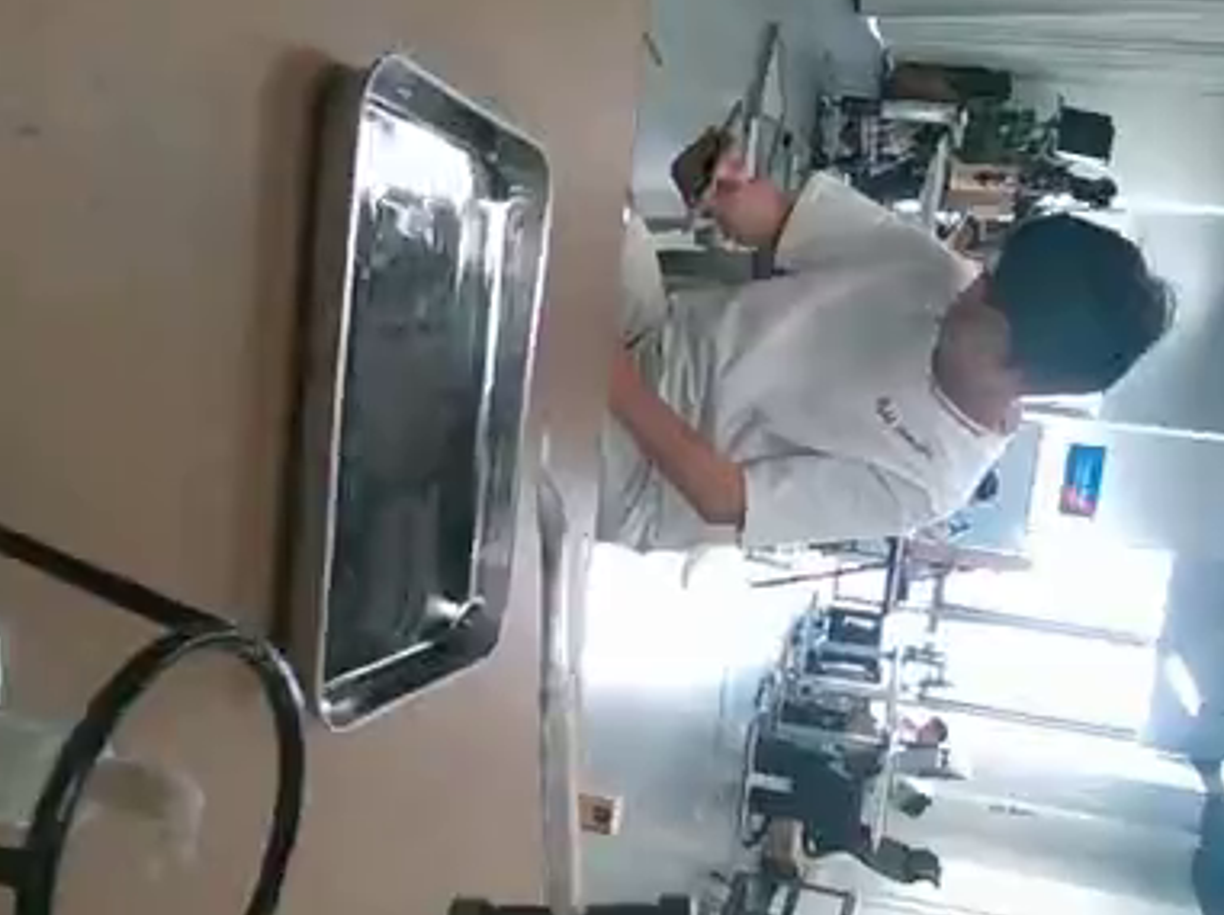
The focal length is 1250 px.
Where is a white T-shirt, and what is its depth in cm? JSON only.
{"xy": [801, 367], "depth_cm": 160.4}
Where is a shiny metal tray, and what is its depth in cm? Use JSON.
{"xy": [428, 252], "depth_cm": 55.6}
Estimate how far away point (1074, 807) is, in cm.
593.2
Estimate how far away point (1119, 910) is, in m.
5.768
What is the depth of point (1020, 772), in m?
5.988
